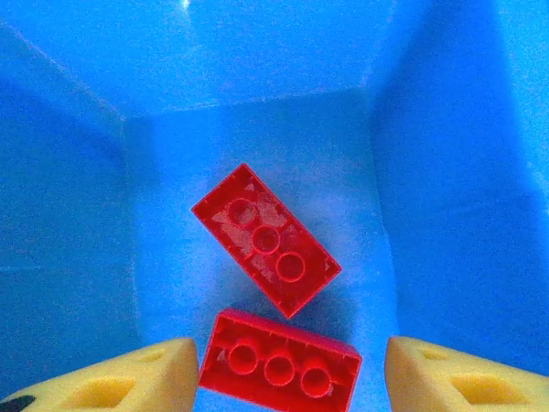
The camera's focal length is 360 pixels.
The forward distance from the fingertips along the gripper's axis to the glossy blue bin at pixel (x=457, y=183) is 0.026 meters.
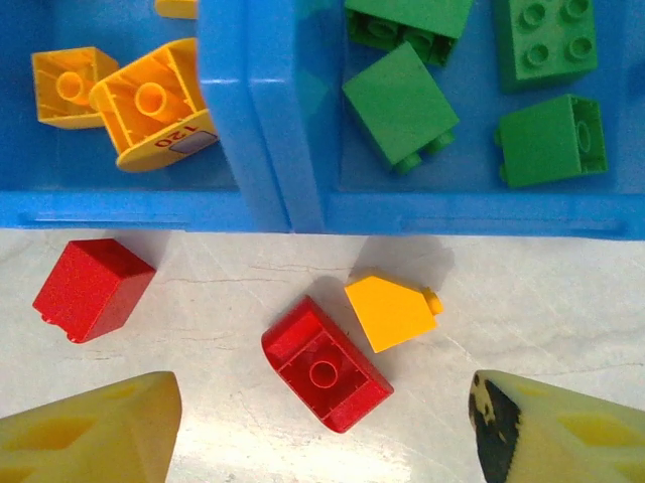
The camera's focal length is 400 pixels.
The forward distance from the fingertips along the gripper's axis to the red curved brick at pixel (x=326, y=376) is 0.069 meters.
